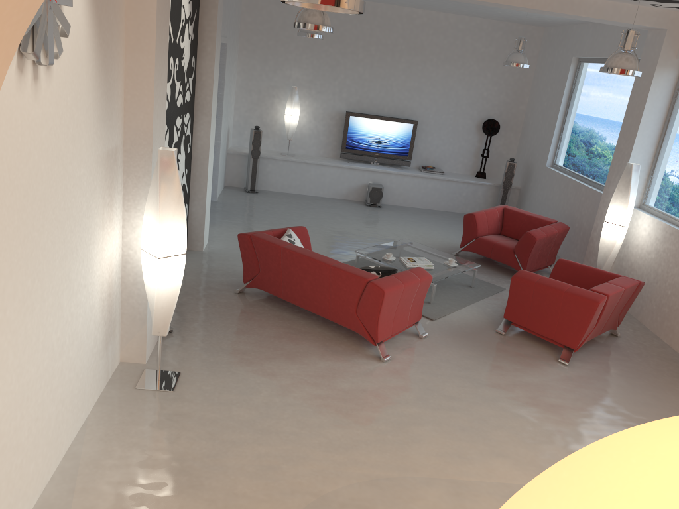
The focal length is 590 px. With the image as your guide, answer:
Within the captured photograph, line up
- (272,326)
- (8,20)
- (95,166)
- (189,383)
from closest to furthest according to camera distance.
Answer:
(8,20) → (95,166) → (189,383) → (272,326)

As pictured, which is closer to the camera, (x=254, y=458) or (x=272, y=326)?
(x=254, y=458)

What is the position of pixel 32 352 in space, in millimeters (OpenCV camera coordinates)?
(-1541, 494, 2948)

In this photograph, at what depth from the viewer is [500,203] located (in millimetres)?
10881

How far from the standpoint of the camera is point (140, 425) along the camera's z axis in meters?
3.95

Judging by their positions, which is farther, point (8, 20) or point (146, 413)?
point (146, 413)

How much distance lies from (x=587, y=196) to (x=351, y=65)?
4846 mm

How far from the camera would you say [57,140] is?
298 cm

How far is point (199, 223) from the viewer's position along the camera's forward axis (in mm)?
7220

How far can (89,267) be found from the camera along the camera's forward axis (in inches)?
145

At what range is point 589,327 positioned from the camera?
221 inches

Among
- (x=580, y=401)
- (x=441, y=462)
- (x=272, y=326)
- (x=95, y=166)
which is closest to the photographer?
(x=95, y=166)

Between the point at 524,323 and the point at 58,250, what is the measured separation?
4539 millimetres

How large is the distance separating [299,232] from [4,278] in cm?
400

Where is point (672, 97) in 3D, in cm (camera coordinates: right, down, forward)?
(398, -188, 704)

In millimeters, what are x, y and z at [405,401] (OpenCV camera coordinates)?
(525, 1169, 4680)

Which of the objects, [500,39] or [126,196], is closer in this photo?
[126,196]

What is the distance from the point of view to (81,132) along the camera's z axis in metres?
3.30

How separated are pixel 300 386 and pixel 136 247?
5.44 feet

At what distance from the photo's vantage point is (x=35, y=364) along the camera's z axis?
3005 millimetres

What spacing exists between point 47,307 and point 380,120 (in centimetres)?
864

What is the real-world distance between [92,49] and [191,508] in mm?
2659

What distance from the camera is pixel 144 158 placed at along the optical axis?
4.17 metres
